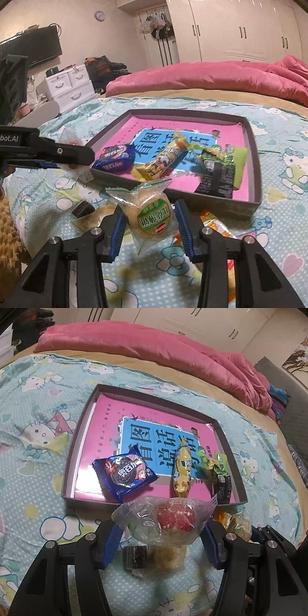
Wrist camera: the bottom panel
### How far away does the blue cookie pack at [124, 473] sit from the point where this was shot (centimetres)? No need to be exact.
17

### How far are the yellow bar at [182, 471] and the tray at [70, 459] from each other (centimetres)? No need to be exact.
15

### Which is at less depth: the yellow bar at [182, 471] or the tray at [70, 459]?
tray

